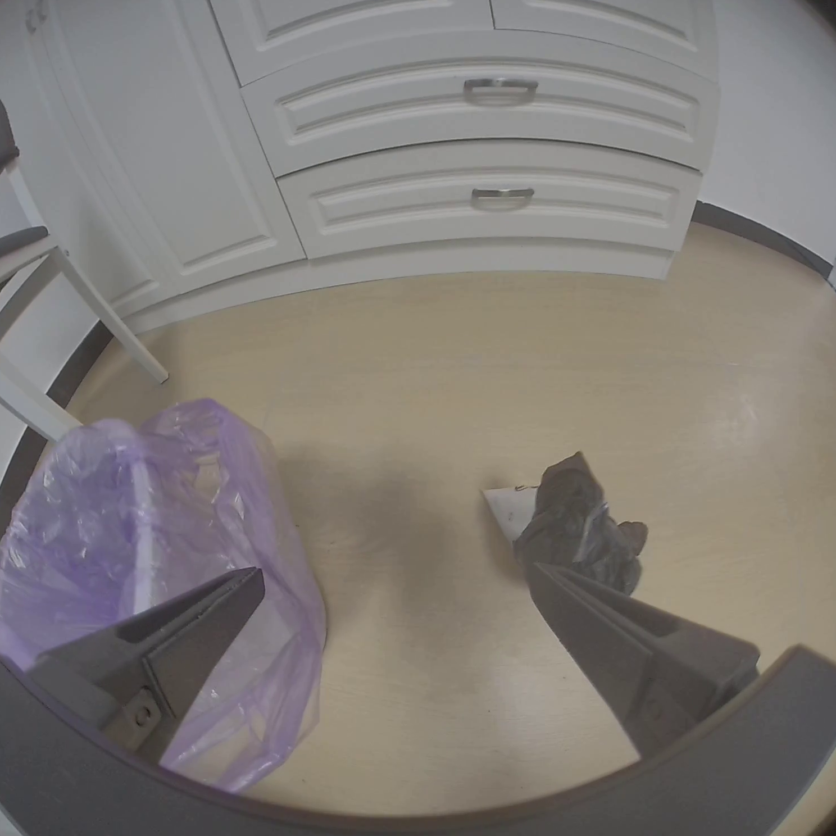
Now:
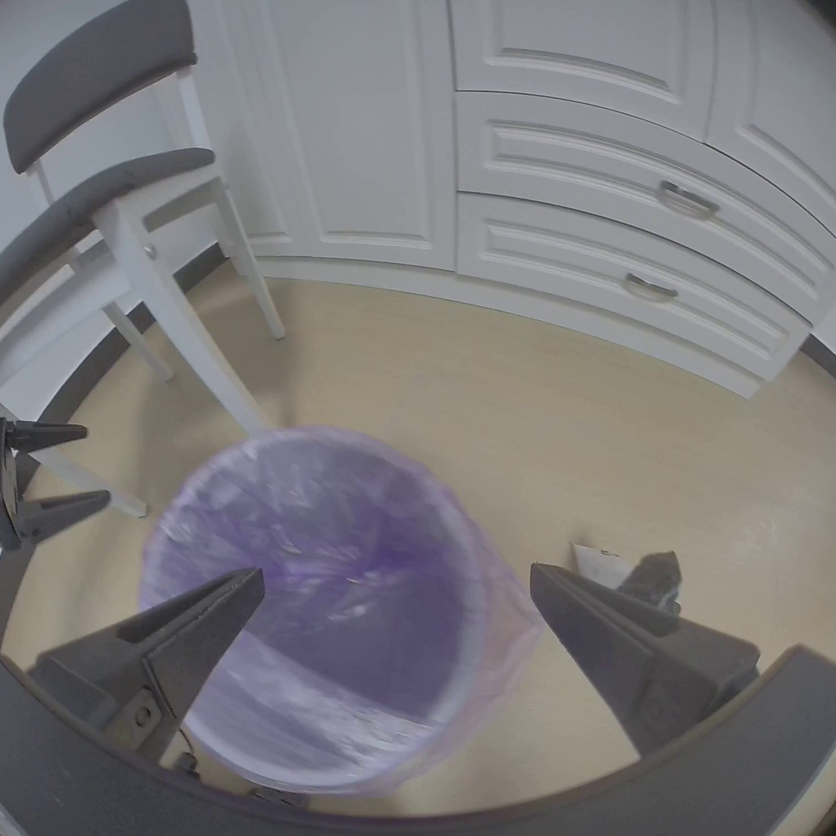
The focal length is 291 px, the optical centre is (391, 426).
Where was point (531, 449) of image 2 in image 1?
[412, 402]
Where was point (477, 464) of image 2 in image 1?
[355, 437]
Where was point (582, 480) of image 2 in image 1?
[481, 415]
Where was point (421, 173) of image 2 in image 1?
[238, 176]
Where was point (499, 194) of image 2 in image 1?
[312, 165]
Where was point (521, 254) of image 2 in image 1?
[359, 215]
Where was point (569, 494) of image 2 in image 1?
[468, 435]
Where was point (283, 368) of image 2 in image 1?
[168, 408]
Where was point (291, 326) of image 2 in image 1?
[173, 366]
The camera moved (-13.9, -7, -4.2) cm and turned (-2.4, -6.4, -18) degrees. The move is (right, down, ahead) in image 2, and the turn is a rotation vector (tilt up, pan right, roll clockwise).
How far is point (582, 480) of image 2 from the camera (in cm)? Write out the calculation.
Match in image 1: (481, 415)
Lens distortion: too large to triangulate
Depth by eye ≈ 40.1 cm
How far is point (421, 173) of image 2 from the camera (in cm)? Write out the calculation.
Match in image 1: (238, 176)
Lens distortion: too large to triangulate
Depth by eye ≈ 44.3 cm
